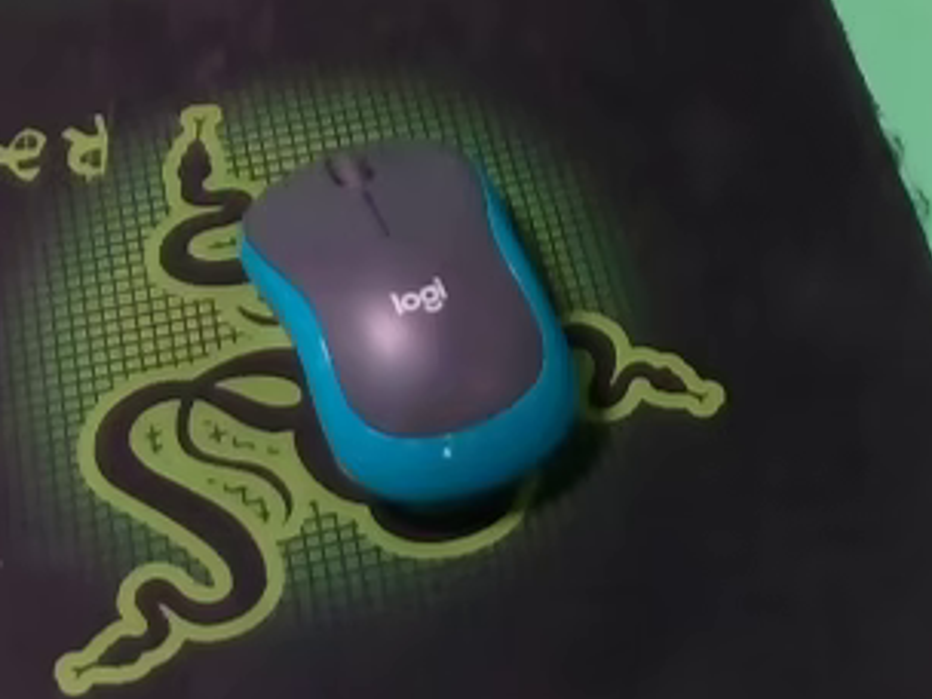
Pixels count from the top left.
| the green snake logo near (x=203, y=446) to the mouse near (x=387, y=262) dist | 6 centimeters |
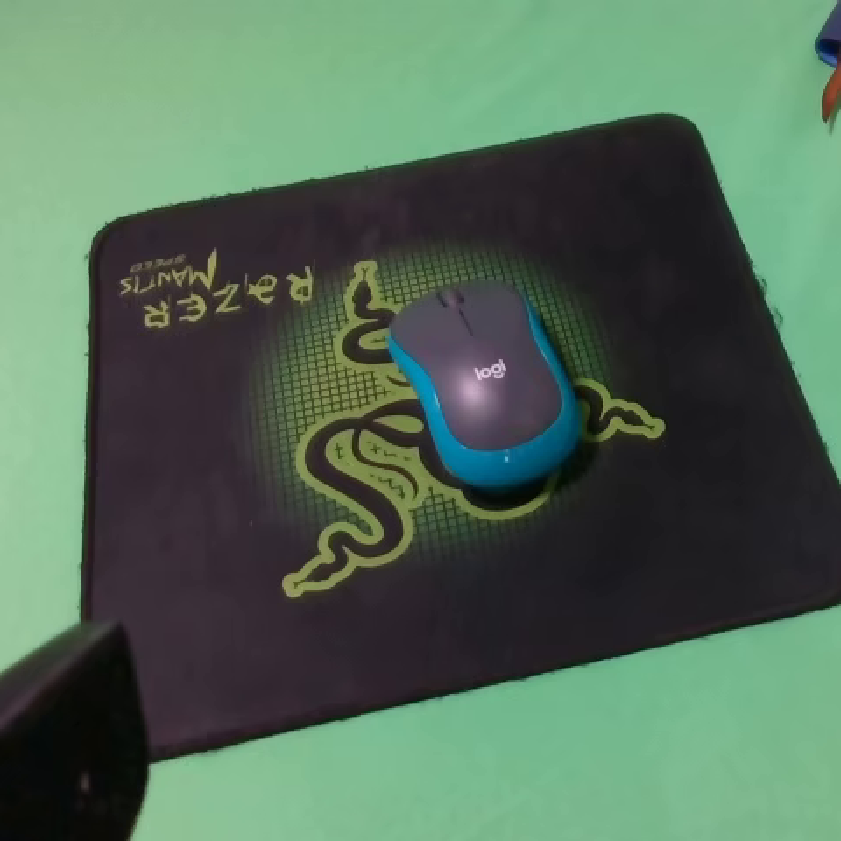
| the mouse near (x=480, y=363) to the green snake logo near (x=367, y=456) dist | 6 centimeters |
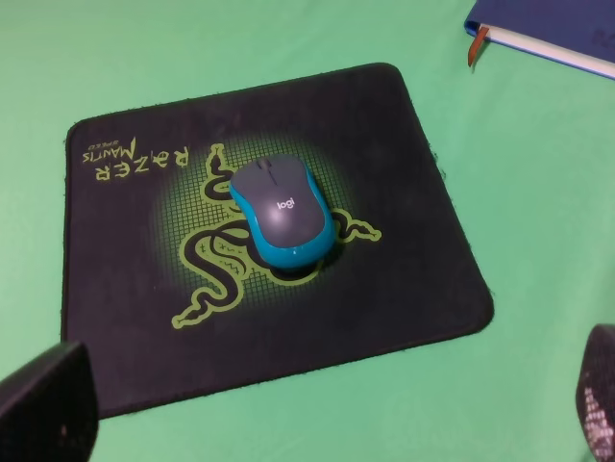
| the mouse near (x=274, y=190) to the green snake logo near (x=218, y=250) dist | 6 centimeters |
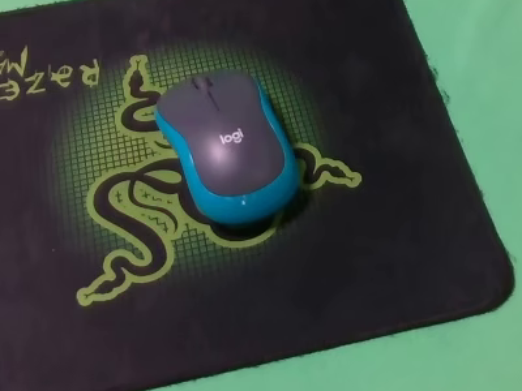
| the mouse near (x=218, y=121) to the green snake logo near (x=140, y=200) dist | 6 centimeters |
